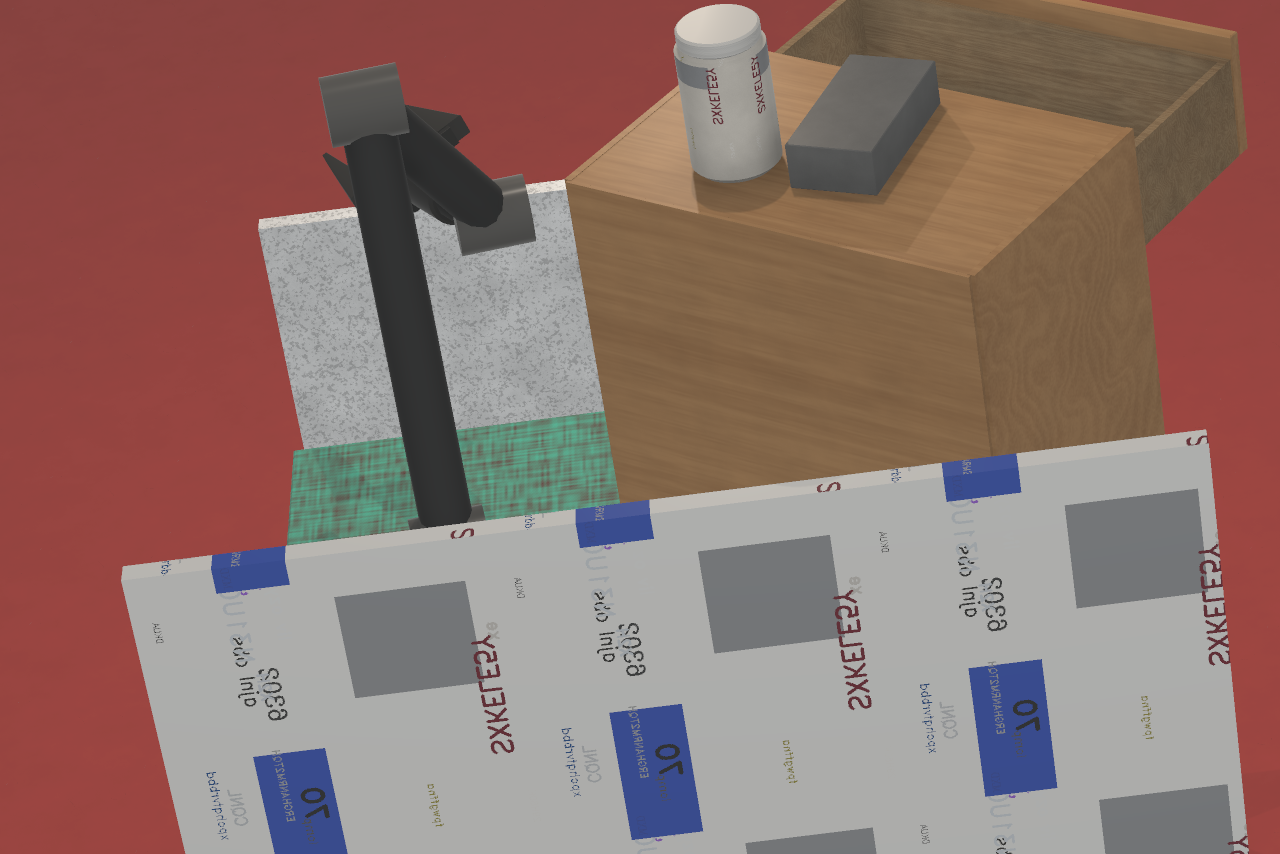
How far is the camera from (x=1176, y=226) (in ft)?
21.992

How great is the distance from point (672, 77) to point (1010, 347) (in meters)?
2.917

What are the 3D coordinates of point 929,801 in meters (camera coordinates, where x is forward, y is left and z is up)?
(4.247, -0.234, -0.303)

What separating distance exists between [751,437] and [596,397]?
0.807m

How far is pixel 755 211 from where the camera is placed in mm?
4409

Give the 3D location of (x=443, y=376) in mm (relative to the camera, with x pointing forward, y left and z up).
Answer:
(4697, 176, 45)

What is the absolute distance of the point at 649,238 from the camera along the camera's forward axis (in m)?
4.471

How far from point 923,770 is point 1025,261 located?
436mm

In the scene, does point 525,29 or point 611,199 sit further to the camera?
point 525,29

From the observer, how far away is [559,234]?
5217 mm

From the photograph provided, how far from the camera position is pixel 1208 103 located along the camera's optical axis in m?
4.561

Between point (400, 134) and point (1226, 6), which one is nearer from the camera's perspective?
point (400, 134)

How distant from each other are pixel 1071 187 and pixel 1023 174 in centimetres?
4.8

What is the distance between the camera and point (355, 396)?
5.316 metres

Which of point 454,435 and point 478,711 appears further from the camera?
point 454,435

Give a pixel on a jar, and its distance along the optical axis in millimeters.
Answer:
[727,93], 4400 millimeters

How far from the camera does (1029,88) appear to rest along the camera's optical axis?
472.2 centimetres

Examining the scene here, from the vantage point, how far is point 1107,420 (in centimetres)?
451.0
